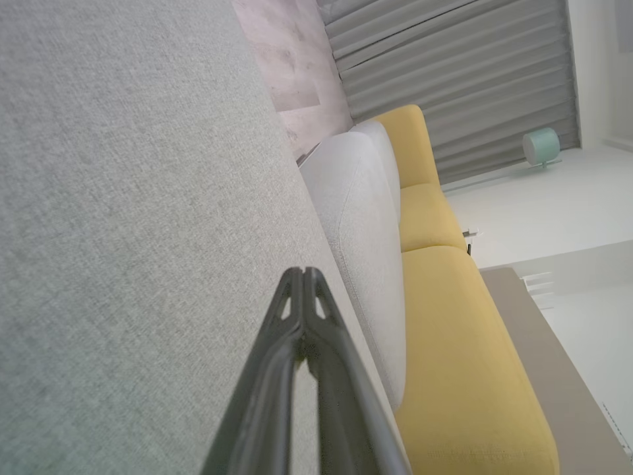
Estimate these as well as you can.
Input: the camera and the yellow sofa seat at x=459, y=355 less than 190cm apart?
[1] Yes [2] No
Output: 1
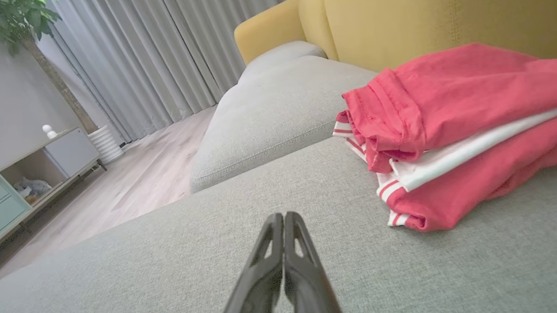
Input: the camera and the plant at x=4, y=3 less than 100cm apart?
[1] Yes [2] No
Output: 2
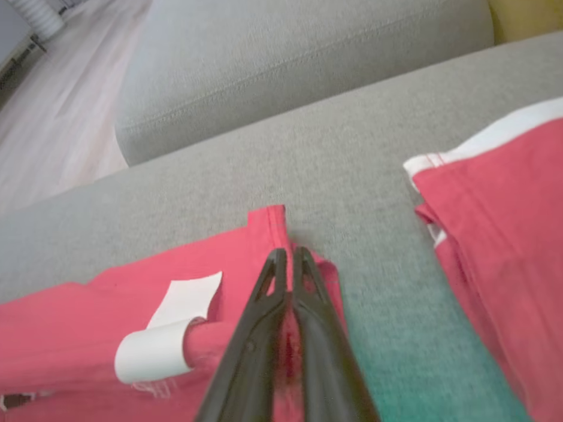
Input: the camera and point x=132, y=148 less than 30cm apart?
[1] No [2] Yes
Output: 1
